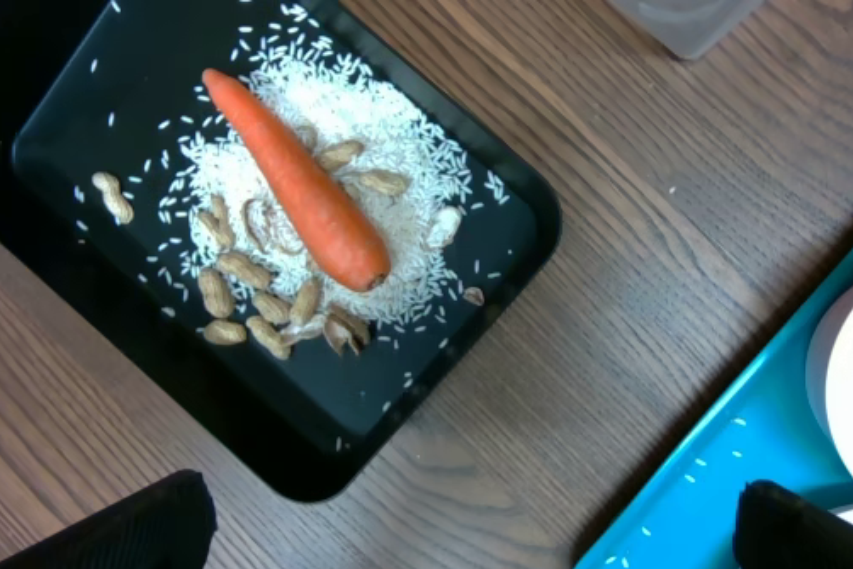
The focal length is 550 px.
Query: In an image editor, if I drag the gripper horizontally until it overlaps the carrot, which direction, left or right, do I drag?
Result: left
Query: Does the part of the teal tray located at 656,566 lie within pixel columns width / 2 to width?
Result: yes
